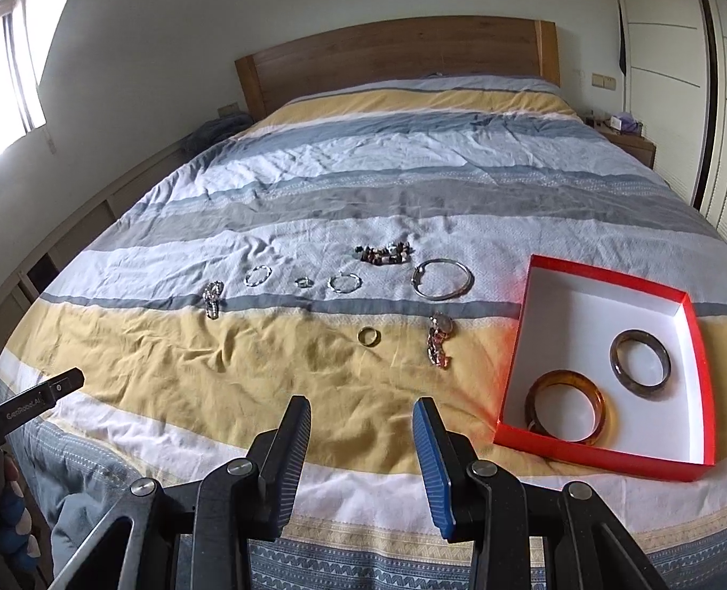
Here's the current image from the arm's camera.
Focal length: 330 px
- Find the distance between the spot at (351,569) and the camera.
Options: 24.3cm | 36.5cm | 16.2cm | 10.8cm
- 16.2cm
- Find the distance between the wooden headboard @ (396,60) and the camera.
Options: 147.0cm | 101.1cm
- 147.0cm
- Find the distance between the striped bed @ (407,172) and the camera.
Options: 135.8cm | 280.8cm | 65.7cm
- 65.7cm
- Find the distance between the spot at (446,198) and the camera.
Options: 52.5cm | 20.1cm | 32.5cm | 84.8cm
- 52.5cm
- Find the distance between the spot at (102,271) and the camera.
Options: 92.4cm | 59.9cm
- 59.9cm
- Find the distance between the spot at (149,365) and the camera.
Options: 303.7cm | 34.2cm | 70.8cm | 146.7cm
- 34.2cm
- For this image, determine the depth of the soft blanket @ (167,364).
Options: 33.7cm | 8.6cm | 17.0cm
- 33.7cm
